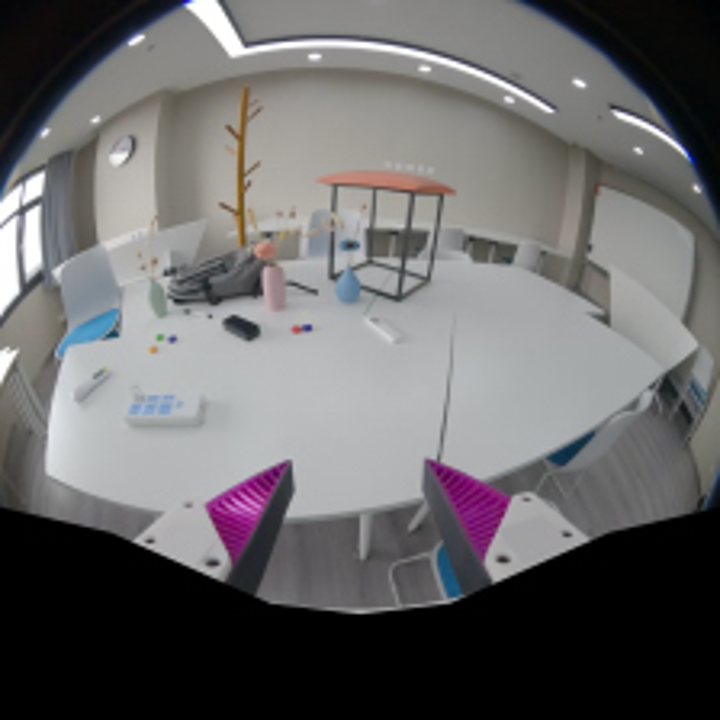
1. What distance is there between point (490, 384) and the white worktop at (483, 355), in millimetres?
139 mm
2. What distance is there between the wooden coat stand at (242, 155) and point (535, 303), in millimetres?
1754 mm
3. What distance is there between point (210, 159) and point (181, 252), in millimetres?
1493 mm
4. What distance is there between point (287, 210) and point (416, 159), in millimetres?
1570 mm
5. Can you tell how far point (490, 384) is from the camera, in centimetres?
68.8 cm
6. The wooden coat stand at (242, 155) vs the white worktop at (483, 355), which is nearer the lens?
the white worktop
